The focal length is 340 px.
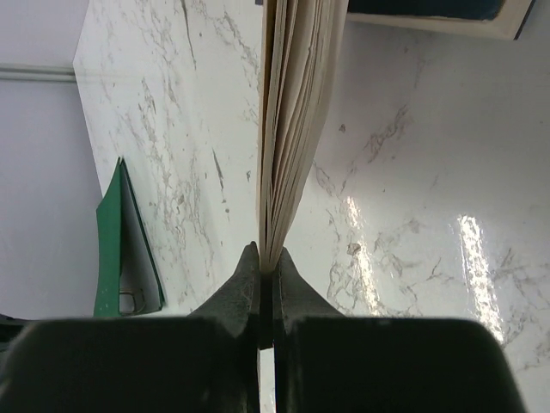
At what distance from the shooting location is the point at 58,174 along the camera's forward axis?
0.814m

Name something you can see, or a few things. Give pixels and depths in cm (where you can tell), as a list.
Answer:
- dark blue book [430,10]
- tan book [296,129]: 10.4 cm
- large green ring binder [129,249]

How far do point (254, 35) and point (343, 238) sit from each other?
0.582 feet

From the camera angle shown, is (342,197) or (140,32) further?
(140,32)

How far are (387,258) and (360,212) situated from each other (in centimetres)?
3.4

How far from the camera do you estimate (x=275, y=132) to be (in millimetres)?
104

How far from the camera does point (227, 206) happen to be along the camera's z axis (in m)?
0.356

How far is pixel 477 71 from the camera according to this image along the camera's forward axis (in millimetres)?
155

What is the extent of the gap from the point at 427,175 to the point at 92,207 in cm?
86.6

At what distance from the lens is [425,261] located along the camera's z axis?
0.632 feet

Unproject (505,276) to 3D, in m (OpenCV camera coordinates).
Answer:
(0.113, 0.034, 0.162)

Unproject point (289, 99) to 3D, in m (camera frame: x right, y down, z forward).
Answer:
(0.005, -0.033, 0.101)

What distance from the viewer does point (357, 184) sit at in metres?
0.220

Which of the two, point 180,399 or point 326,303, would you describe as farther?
point 326,303

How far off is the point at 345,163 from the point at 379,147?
28mm

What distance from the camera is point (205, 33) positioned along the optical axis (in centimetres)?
32.8

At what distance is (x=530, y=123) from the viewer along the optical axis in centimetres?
14.3
